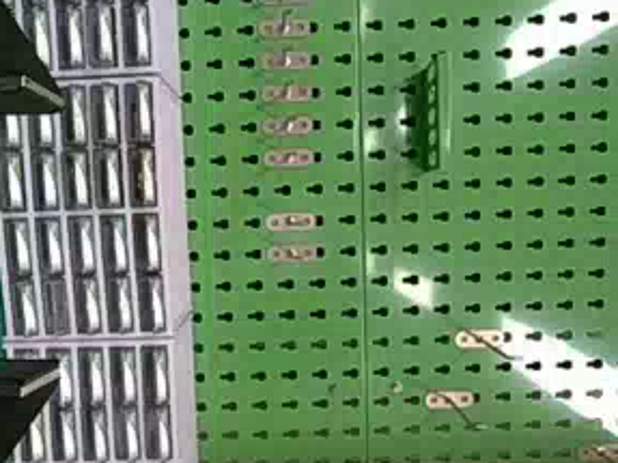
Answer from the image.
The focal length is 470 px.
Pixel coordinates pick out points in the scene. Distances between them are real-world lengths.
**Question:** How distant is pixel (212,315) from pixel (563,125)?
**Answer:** 63.1 centimeters.

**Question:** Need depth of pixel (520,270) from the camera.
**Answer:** 77.4 centimeters.

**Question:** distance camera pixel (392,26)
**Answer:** 73.6 centimeters.

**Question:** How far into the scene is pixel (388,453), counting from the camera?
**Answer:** 77.6 centimeters.

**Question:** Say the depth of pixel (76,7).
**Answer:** 54.9 centimeters.

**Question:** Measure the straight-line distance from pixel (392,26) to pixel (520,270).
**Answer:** 43.4 centimeters.

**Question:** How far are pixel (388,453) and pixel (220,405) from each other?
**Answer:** 28.9 centimeters.

